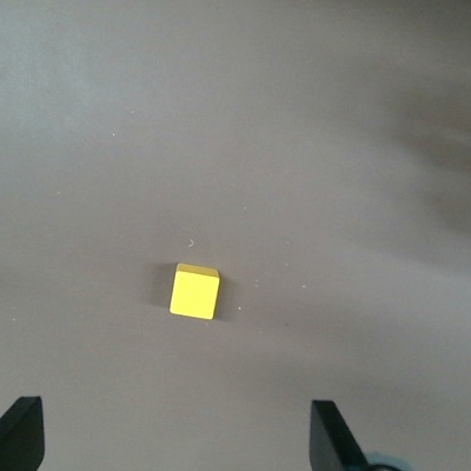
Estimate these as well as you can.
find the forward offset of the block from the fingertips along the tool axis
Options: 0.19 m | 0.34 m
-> 0.34 m
